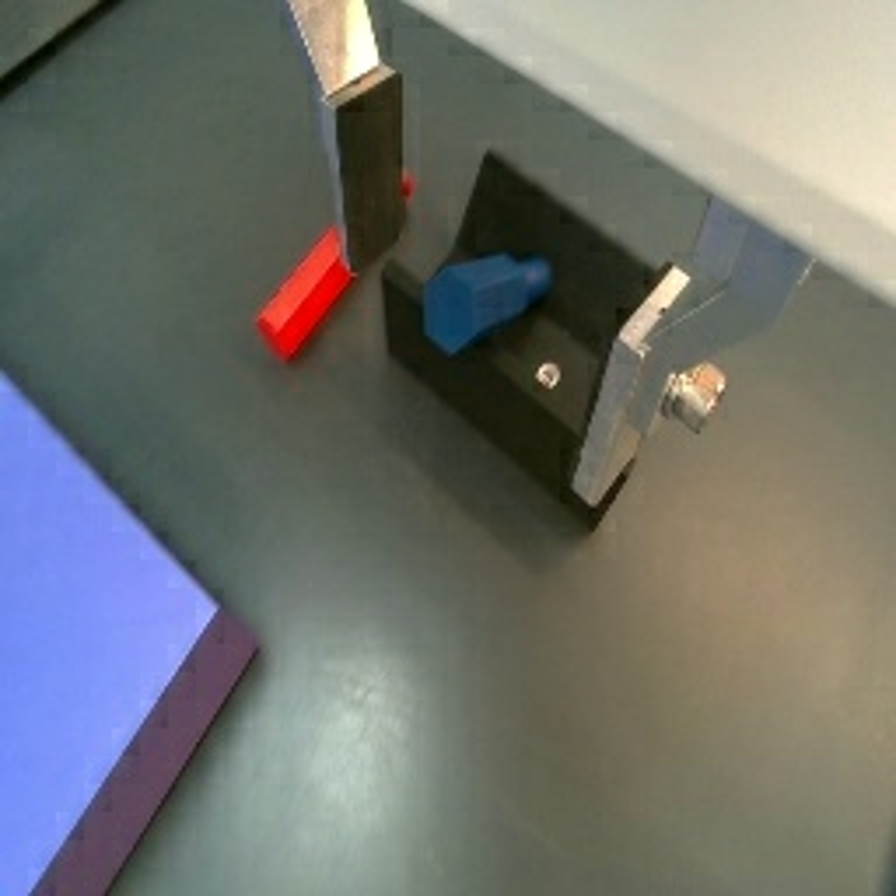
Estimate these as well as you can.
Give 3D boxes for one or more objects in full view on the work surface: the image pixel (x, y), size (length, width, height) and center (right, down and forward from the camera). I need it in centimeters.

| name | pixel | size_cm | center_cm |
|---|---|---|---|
| red plastic peg | [320, 278] | [5.3, 2.0, 2.0] | [-6.9, -5.3, 27.3] |

